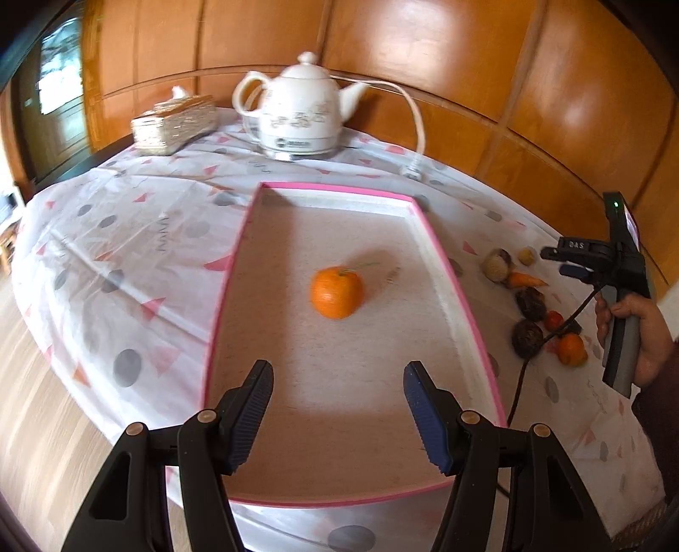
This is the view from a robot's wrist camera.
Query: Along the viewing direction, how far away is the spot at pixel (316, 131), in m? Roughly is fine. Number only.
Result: 0.34
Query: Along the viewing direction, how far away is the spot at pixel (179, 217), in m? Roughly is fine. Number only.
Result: 0.25
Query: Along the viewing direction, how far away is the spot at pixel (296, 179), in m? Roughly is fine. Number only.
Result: 0.30
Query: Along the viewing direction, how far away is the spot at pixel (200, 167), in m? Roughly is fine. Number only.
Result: 0.33
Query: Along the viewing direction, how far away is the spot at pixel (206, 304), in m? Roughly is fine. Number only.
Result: 0.18
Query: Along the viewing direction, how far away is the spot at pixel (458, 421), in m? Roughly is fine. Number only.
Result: 0.07
